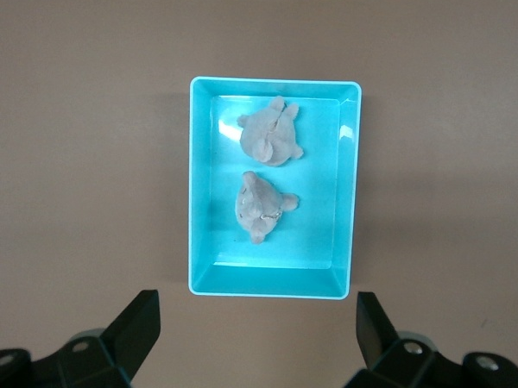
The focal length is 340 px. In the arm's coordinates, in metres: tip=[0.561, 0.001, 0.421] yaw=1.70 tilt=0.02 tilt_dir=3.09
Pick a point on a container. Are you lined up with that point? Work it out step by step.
Container: pixel (273, 84)
Spot straight below the gripper: (272, 209)
Gap right in the image ≈ 0.006 m
Gap up in the image ≈ 0.185 m
Image right, in the arm's axes = (cos(yaw), sin(yaw)) = (cos(1.70), sin(1.70)) = (-0.129, 0.992)
Image up, in the arm's axes = (-sin(yaw), cos(yaw)) = (-0.992, -0.129)
Move = gap right × image right + gap up × image up = 0.006 × (-0.129, 0.992) + 0.185 × (-0.992, -0.129) = (-0.184, -0.018) m
Target = tip + move = (0.561, 0.001) + (-0.184, -0.018) = (0.377, -0.017) m
Length of the move = √((-0.184)² + (-0.018)²) = 0.185 m
Lined up (within 0.02 m)? 0.185 ≥ 0.02, so no
